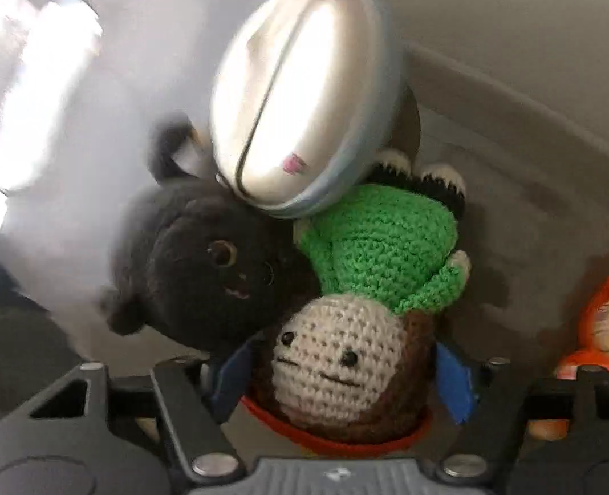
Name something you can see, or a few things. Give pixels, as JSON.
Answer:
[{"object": "black plush cat", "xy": [201, 273]}, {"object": "bin", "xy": [538, 28]}, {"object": "oval case", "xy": [304, 102]}]

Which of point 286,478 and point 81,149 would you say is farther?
point 81,149

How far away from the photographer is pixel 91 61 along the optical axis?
29.5 centimetres

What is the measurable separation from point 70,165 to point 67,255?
0.231 feet

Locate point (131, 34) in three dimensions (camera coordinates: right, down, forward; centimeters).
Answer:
(-13.6, -16.2, 28.2)

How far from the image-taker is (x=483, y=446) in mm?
59

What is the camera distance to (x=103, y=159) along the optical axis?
0.291m

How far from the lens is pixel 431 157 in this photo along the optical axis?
0.227 meters

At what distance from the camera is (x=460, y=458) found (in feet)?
0.186

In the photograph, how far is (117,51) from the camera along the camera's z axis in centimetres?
28.7

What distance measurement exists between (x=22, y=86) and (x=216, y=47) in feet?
0.725

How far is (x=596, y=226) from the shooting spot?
0.200 m

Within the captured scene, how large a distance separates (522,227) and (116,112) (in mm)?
285

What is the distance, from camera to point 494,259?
220 millimetres

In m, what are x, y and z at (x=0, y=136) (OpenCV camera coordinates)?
(-0.301, -0.107, 0.333)

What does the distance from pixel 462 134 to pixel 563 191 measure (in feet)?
0.217

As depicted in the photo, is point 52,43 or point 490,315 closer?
point 490,315

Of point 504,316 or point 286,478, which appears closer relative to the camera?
point 286,478
